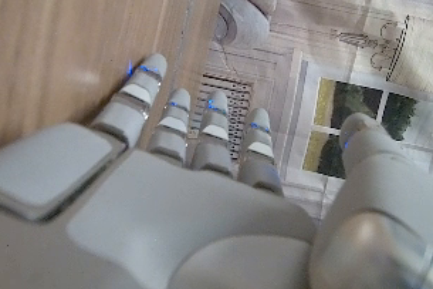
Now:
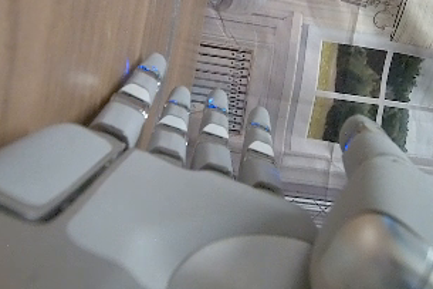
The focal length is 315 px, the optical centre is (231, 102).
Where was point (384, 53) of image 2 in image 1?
[379, 92]
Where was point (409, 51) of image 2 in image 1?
[404, 93]
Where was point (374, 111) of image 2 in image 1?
hidden
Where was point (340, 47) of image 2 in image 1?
[337, 85]
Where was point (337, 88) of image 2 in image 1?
[332, 124]
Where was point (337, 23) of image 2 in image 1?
[335, 61]
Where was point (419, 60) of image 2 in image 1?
[413, 101]
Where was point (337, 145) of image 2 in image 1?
[330, 178]
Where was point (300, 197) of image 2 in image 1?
hidden
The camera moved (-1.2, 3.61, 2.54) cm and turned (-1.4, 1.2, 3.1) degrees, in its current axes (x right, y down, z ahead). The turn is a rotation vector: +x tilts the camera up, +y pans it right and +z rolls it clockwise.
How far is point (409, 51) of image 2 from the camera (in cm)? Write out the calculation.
In image 1: (404, 93)
Lens distortion: small, but non-square pixels can throw off triangulation
Depth by eye ≈ 55.6 cm
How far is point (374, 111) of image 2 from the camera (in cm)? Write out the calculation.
In image 1: hidden, so can't triangulate
Depth by eye ≈ 57.5 cm
